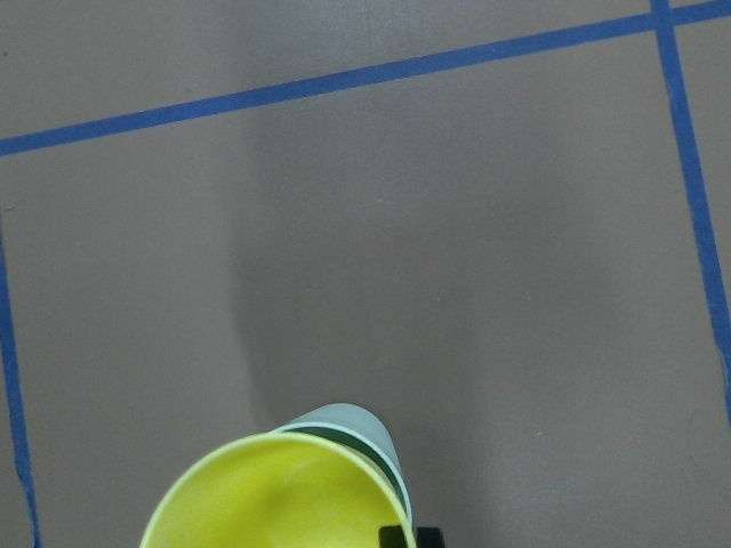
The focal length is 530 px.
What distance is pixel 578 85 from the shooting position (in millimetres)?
295

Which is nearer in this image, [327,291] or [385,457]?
[385,457]

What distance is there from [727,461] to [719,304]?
0.09m

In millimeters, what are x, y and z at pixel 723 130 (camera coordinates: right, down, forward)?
(197, -78, 288)

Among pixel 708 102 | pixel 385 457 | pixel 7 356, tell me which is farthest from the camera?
pixel 7 356

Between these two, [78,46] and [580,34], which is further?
[78,46]

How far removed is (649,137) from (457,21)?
12.6cm

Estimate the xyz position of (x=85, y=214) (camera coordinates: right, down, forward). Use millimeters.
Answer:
(-169, -35, 317)

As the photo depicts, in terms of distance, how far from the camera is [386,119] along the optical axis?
11.96 inches

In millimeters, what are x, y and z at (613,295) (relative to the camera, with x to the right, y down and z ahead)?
(137, 13, 290)

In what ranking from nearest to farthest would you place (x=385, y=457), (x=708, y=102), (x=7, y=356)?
(x=385, y=457) → (x=708, y=102) → (x=7, y=356)

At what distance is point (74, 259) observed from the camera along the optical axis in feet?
1.04

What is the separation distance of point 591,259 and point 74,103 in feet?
1.04

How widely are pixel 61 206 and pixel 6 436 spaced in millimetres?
143

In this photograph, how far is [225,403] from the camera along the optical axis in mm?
306

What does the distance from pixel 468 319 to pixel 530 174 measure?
8.9 centimetres

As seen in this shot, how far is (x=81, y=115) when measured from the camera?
0.32 metres

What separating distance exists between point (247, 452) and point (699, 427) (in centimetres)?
24.2

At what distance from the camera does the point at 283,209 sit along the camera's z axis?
0.31m

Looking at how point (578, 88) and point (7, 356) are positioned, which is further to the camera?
point (7, 356)

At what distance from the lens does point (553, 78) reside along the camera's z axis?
0.30 metres

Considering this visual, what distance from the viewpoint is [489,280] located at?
0.971ft

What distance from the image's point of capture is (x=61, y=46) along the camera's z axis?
1.054 feet
